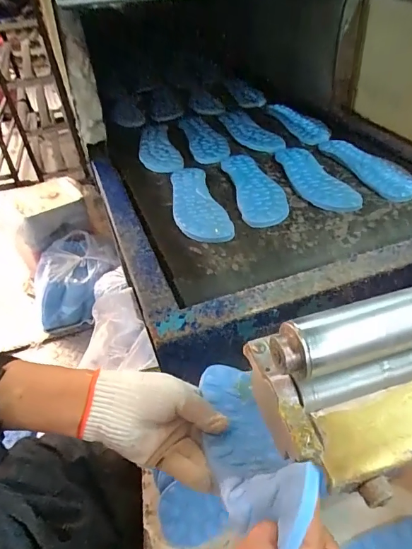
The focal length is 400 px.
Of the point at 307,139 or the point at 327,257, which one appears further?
the point at 307,139

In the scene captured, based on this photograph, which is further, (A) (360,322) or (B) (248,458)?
(B) (248,458)

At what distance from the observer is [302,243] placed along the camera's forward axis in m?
0.581

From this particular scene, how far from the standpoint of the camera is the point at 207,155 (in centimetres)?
83.1

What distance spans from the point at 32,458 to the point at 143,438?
0.209 m

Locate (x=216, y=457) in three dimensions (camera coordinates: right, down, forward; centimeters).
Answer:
(0.9, 16.1, 33.9)

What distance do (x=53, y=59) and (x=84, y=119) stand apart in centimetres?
118.0

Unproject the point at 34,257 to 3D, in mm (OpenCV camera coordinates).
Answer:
(-664, -63, 1581)

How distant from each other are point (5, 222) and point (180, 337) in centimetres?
195.8

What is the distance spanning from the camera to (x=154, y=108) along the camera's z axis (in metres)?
1.083

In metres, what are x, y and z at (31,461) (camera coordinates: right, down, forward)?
(-0.205, 0.219, 0.460)

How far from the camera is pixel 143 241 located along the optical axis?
1.989 feet

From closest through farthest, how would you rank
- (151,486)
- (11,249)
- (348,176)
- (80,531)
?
(80,531)
(151,486)
(348,176)
(11,249)

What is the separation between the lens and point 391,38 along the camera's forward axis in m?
0.823

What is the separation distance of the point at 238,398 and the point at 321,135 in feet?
2.172

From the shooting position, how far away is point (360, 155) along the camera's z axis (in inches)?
30.26

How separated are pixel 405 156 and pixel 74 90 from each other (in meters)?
0.628

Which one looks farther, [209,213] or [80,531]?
[209,213]

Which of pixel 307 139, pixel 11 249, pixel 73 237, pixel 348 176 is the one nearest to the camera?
pixel 348 176

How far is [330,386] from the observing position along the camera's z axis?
27.3cm

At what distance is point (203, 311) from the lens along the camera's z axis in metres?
0.475

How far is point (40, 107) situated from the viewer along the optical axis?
2544mm

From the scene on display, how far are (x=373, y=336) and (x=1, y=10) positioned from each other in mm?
2074
